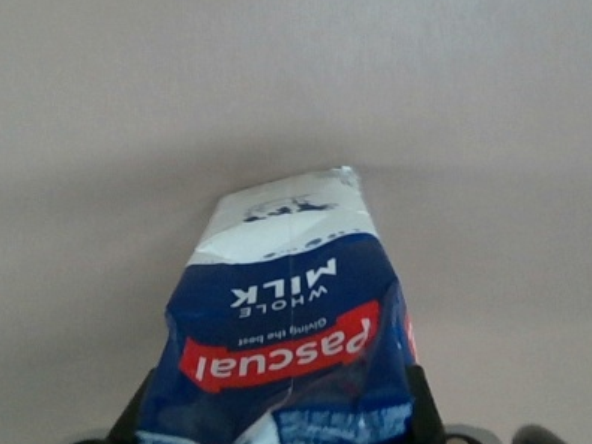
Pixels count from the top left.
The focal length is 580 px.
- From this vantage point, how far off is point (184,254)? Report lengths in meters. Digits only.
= 0.318
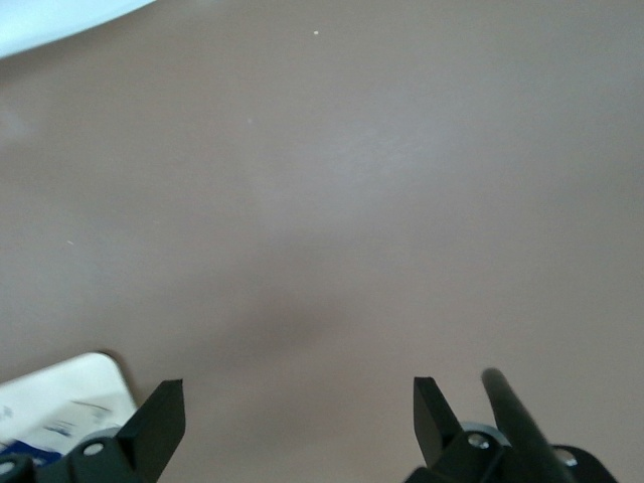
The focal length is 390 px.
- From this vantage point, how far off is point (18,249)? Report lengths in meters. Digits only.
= 0.580
